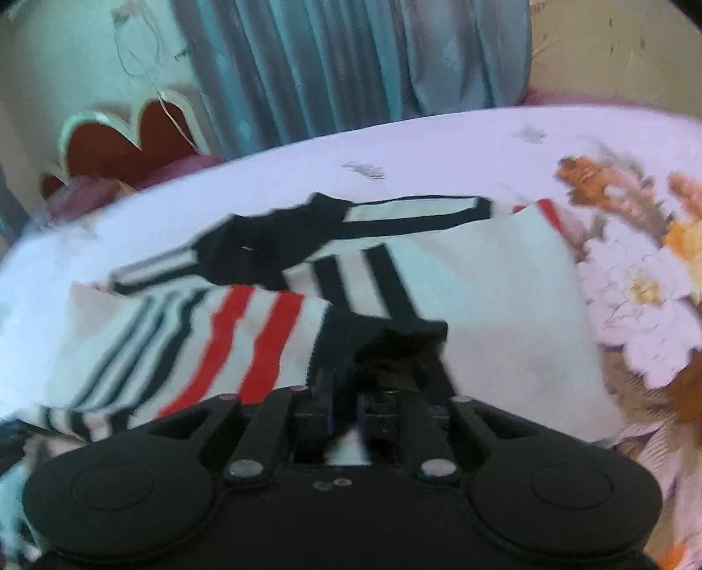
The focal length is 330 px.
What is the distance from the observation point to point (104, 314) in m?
0.273

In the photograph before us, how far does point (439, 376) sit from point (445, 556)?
0.123 m

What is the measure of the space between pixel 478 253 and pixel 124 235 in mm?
472

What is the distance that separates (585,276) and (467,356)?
121mm

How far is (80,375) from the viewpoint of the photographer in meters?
0.222

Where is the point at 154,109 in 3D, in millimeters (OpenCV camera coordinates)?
(-979, -956, 1242)

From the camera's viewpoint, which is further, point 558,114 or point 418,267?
point 558,114

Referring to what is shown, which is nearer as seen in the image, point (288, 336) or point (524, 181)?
point (288, 336)

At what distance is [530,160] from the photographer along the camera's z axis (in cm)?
29.7

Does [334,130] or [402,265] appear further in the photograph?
[334,130]

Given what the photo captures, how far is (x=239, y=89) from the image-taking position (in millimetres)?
1202

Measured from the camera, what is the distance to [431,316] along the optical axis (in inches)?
7.22

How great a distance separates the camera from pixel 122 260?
0.352 m

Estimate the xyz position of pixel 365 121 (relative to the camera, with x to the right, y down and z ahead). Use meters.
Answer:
(0.087, -0.797, 1.325)

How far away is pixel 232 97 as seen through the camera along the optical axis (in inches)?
48.29

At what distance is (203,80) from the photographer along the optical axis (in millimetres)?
1153

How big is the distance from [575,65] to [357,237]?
170.9 centimetres
